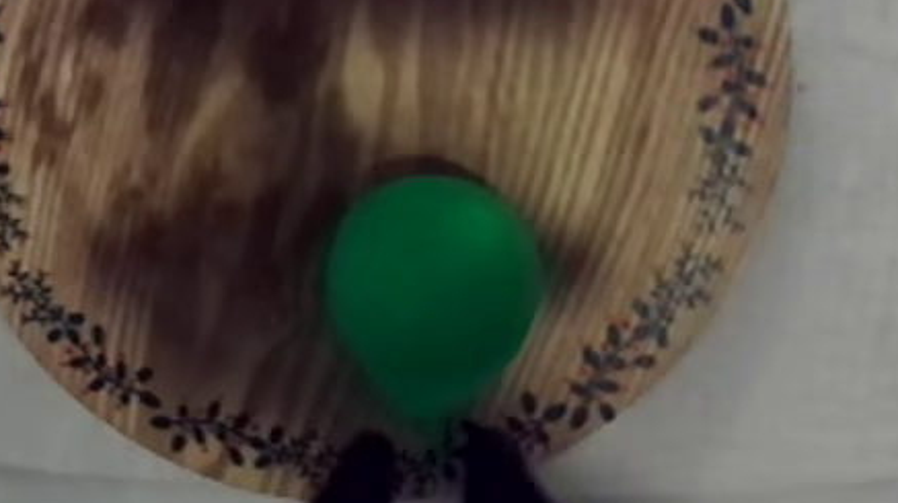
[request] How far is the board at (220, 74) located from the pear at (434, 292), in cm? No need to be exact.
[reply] 11
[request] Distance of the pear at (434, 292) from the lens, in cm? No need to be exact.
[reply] 23
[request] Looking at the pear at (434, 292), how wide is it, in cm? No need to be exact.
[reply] 6
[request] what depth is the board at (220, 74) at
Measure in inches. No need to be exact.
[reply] 10
